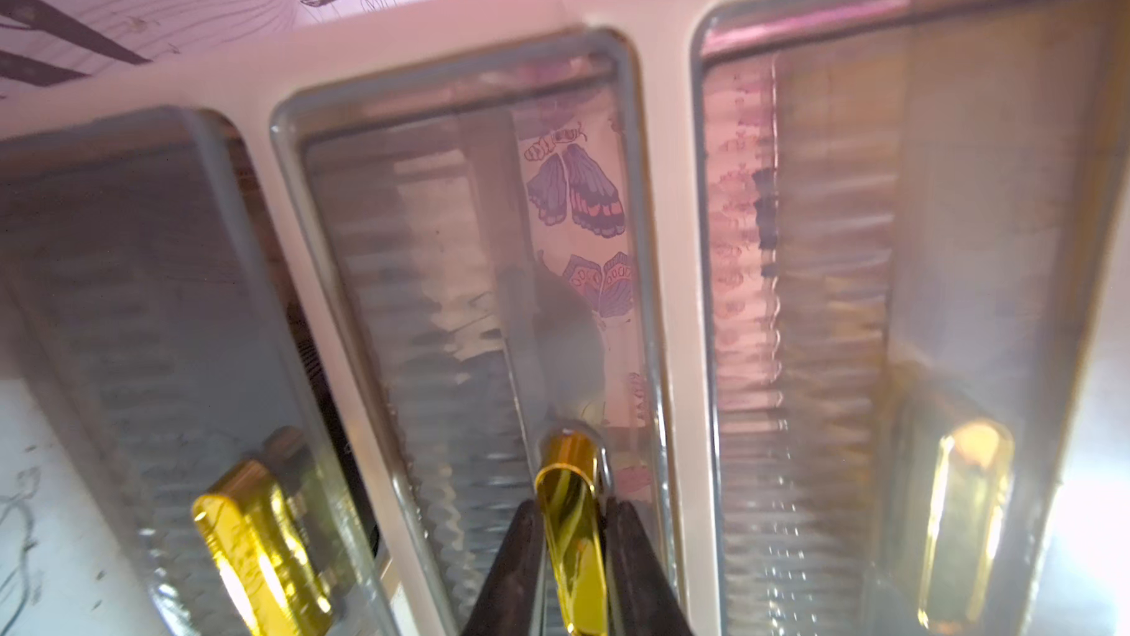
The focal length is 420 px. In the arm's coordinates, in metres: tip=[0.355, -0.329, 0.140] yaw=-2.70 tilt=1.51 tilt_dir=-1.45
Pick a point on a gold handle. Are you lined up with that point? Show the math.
Gold handle: pixel (246, 527)
Spot straight below the gripper: (565, 526)
Error right in the image: about -0.015 m
Error up in the image: about -0.001 m
Image right, in the arm's axes = (cos(yaw), sin(yaw)) = (cos(-2.70), sin(-2.70)) = (-0.904, -0.427)
Image up, in the arm's axes = (-sin(yaw), cos(yaw)) = (0.427, -0.904)
Move = error right * image right + error up * image up = -0.015 * (-0.904, -0.427) + (-0.001) * (0.427, -0.904) = (0.013, 0.007) m
New position = tip + move = (0.355, -0.329) + (0.013, 0.007) = (0.368, -0.322) m
Length of the move = sqrt(0.013^2 + 0.007^2) = 0.015 m
Lined up (within 0.02 m)? 0.015 < 0.02, so yes
